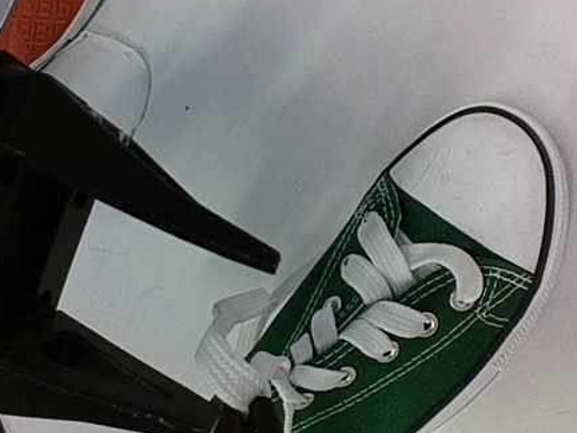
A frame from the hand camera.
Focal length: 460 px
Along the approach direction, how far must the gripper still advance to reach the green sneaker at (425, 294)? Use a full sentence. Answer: Depth-wise, along the approach, the green sneaker at (425, 294) lies in front of the fingers by 5.8 cm.
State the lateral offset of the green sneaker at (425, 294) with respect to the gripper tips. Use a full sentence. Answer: Centering the tool tip on the green sneaker at (425, 294) calls for a sideways translation of 6.0 cm right.
